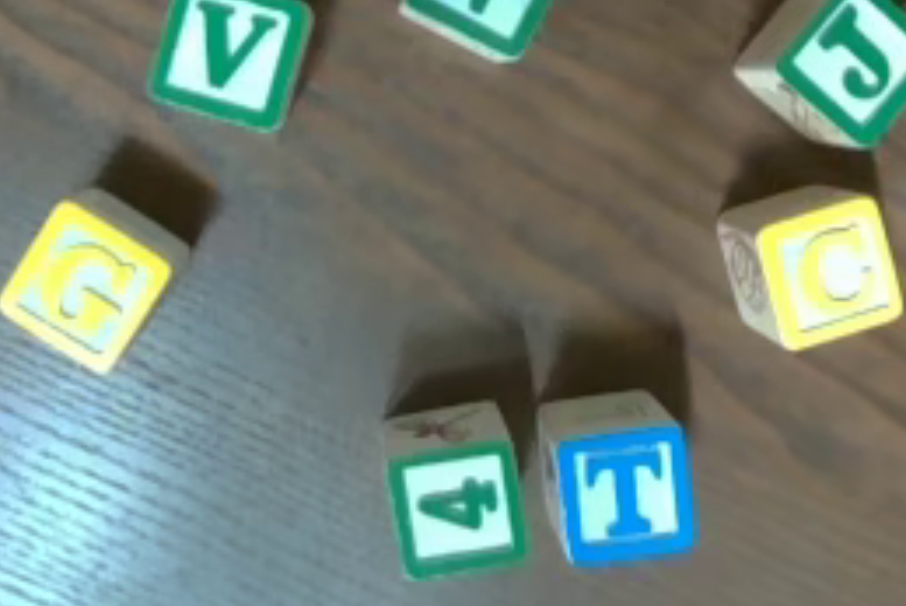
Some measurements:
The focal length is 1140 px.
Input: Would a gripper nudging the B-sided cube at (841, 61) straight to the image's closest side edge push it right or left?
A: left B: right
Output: B
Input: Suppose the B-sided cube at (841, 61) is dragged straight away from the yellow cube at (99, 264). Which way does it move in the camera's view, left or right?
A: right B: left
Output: A
